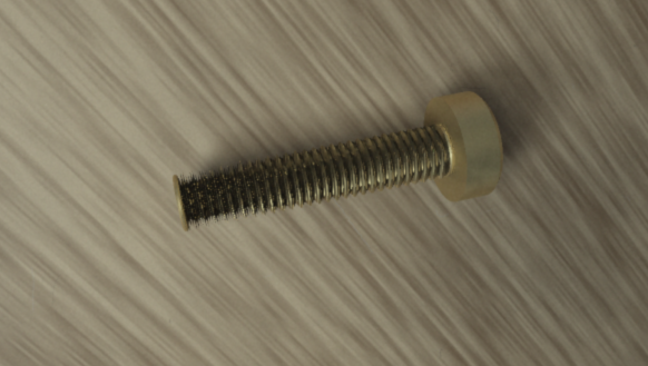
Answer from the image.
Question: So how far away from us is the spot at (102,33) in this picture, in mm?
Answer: The depth is 214 mm.

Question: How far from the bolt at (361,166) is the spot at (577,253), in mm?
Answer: The distance is about 117 mm.

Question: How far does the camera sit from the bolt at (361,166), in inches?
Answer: Looks like 8.4 in.

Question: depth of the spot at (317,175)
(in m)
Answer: Somewhere near 0.211 m.

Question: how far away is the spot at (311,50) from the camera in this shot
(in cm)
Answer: 23.0 cm or so.

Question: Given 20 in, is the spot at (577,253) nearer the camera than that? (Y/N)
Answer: Y

